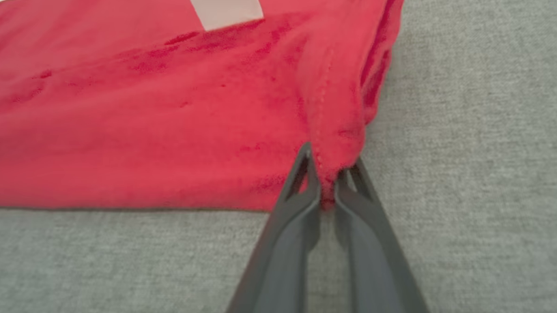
Can you tell if the spot at [252, 197] is more than 2 inches away from the camera?
Answer: Yep
What's the as-the-crow-flies distance from the spot at [95, 133] to the spot at [140, 95]? Give it in inches. Round it.
Answer: About 1 inch
Please tell me whether the spot at [555, 181] or the spot at [539, 24] is farther from the camera.
Answer: The spot at [539, 24]
Quick one: depth of the spot at [538, 71]? Give it in inches. Round it.
Answer: About 4 inches
How far is the spot at [140, 95] from where the picture was taken? Give it in inches. Round it.
Answer: About 6 inches
